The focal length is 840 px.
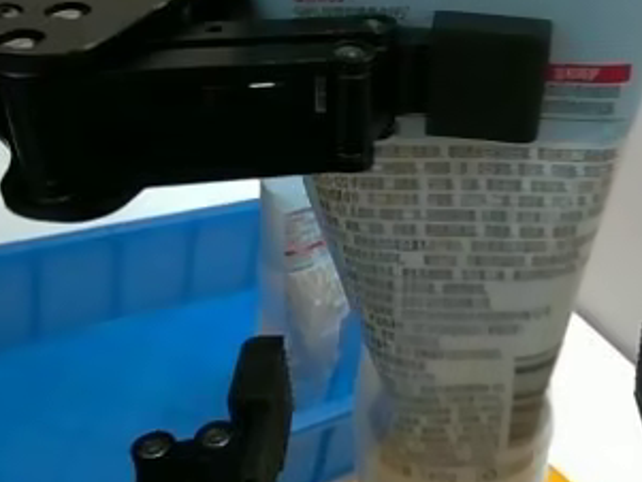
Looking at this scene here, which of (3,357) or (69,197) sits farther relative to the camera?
(3,357)

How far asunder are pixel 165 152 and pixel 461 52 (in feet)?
0.14

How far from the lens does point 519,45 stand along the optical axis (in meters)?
0.11

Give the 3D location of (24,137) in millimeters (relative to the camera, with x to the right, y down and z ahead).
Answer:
(-37, -13, 111)

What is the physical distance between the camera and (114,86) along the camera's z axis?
0.360 ft

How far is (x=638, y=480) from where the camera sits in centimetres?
50.6

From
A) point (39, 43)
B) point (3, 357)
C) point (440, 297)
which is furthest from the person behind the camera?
point (3, 357)

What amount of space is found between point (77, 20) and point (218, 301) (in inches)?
18.20

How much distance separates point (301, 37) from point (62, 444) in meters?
0.39

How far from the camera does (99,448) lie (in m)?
0.46

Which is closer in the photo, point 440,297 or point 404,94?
point 404,94

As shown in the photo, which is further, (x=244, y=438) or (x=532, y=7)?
(x=244, y=438)

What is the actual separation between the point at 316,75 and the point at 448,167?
2.9 centimetres

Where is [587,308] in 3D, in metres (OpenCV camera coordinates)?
(0.208, 0.052, 0.635)

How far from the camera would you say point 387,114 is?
0.12 m

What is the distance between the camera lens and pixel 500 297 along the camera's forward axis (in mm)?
140

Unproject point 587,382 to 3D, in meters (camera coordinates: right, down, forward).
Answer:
(0.189, 0.101, 0.575)

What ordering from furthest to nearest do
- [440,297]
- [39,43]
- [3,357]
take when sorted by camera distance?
[3,357] > [440,297] > [39,43]

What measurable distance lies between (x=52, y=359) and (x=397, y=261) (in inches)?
15.85

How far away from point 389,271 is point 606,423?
45.6cm

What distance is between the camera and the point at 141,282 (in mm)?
529

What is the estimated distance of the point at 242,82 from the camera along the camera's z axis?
109 mm

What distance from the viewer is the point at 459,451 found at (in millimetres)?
162
